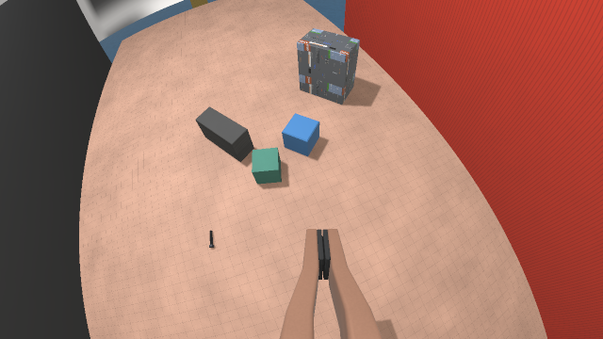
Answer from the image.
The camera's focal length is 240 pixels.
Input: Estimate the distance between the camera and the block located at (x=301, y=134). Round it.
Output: approximately 12 inches
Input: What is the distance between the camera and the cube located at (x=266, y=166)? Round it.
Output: approximately 11 inches
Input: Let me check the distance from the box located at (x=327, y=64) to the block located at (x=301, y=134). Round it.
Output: approximately 5 inches
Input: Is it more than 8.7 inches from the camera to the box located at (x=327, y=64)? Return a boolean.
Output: true
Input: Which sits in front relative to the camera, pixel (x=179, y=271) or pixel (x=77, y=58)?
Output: pixel (x=179, y=271)
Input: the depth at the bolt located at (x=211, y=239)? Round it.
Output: approximately 11 inches
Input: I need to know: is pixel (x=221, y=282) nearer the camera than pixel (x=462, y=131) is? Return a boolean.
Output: true
